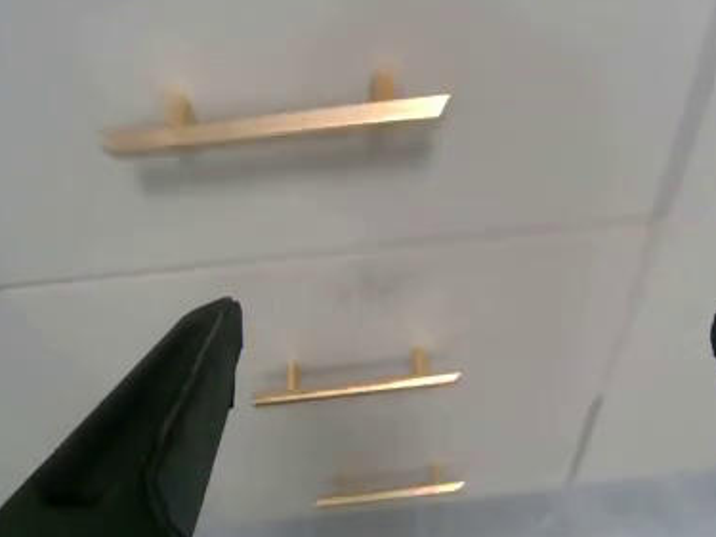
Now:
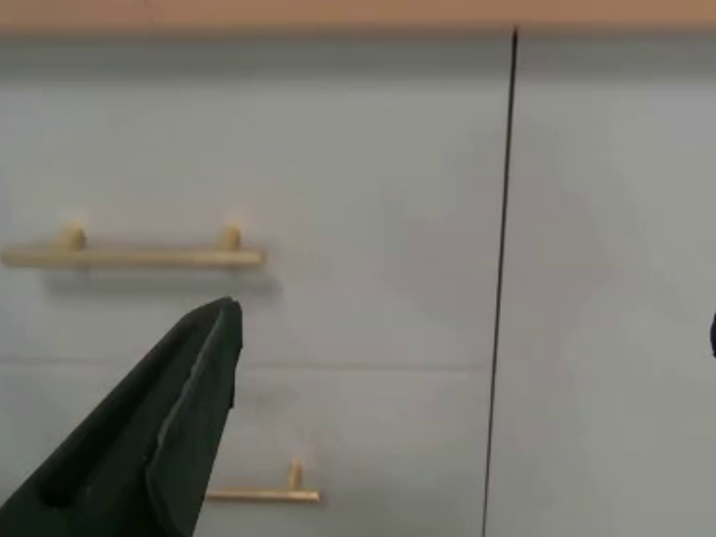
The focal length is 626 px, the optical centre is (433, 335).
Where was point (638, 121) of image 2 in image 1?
out of view
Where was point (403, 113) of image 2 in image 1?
out of view
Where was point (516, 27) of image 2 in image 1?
out of view
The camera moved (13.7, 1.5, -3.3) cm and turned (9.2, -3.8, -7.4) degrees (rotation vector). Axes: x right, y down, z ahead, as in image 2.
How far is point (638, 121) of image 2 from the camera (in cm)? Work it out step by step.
In image 1: out of view, so can't triangulate
Depth by eye ≈ 29.0 cm
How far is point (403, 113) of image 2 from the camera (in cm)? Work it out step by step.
In image 1: out of view, so can't triangulate
Depth by eye ≈ 28.9 cm
